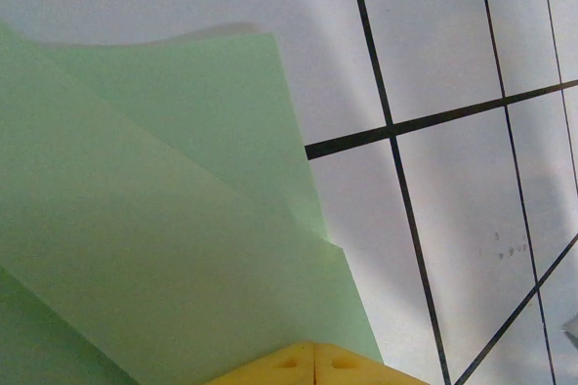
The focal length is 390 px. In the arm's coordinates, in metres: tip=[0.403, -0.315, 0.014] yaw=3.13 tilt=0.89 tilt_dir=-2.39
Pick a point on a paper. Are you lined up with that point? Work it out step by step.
Paper: at (186, 283)
Spot straight below the gripper: (295, 359)
Gap right in the picture: about -0.031 m
Gap up in the picture: about 0.021 m
Picture right, in the arm's axes = (cos(yaw), sin(yaw)) = (cos(3.13), sin(3.13)) = (-1.000, 0.012)
Picture up, in the arm's axes = (-sin(yaw), cos(yaw)) = (-0.012, -1.000)
Move = gap right * picture right + gap up * picture up = -0.031 * (-1.000, 0.012) + 0.021 * (-0.012, -1.000) = (0.031, -0.021) m
Target = tip + move = (0.403, -0.315) + (0.031, -0.021) = (0.434, -0.336) m
Length of the move = sqrt(0.031^2 + (-0.021)^2) = 0.037 m
Lined up (within 0.02 m)? 0.037 >= 0.02, so no
